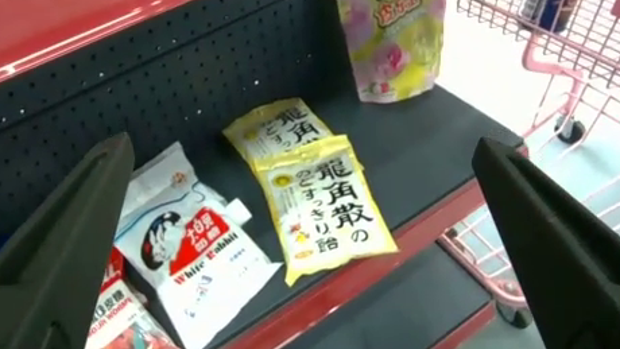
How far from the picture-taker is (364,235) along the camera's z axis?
525 millimetres

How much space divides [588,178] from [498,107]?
0.905 ft

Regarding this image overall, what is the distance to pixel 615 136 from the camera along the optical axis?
120.9 cm

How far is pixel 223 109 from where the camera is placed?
65.7cm

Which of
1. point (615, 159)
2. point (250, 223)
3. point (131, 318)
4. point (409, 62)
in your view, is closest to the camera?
point (131, 318)

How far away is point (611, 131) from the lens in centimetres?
122.2

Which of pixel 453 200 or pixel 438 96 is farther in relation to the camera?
pixel 438 96

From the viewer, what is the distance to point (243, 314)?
48.9cm

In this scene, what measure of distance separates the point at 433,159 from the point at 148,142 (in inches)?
15.65

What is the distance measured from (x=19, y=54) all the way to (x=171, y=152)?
1.533 ft

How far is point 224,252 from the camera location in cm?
51.0

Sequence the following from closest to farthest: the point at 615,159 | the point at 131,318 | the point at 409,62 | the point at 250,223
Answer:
the point at 131,318 → the point at 250,223 → the point at 409,62 → the point at 615,159

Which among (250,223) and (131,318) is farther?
(250,223)

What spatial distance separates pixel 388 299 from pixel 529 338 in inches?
11.79

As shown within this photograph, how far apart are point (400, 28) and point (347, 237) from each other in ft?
1.04

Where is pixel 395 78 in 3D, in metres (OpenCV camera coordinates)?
(0.125, -0.141, 0.668)

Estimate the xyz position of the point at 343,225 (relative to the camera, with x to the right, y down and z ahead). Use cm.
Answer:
(3.8, 6.1, 53.3)

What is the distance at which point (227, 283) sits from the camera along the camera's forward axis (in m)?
0.50

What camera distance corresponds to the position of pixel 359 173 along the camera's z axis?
0.59 metres

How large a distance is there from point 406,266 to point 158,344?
0.60m

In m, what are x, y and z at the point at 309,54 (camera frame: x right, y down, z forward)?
(-0.003, -0.185, 0.690)

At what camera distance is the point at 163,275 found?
490mm
